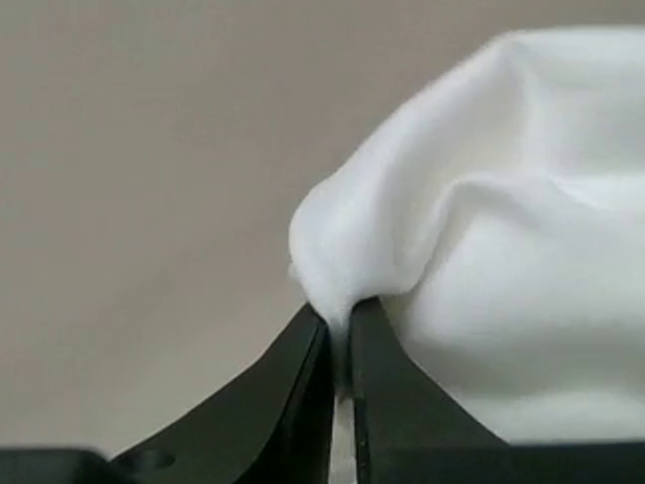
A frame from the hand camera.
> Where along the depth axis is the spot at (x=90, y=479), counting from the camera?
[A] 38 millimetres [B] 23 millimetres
A
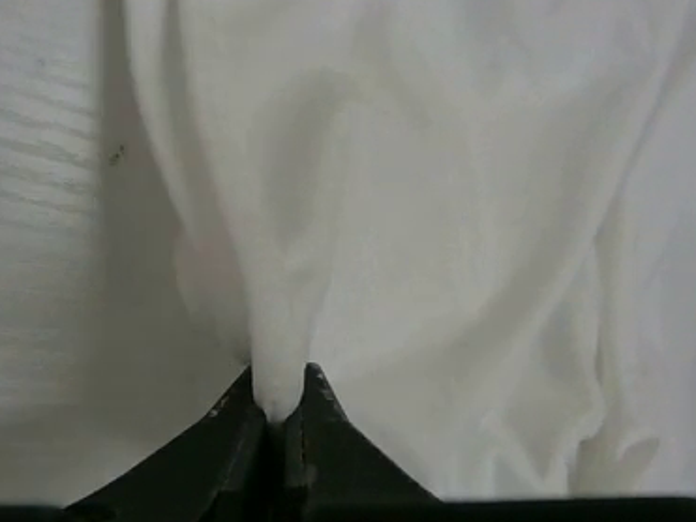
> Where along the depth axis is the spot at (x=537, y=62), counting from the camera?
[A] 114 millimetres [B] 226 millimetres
B
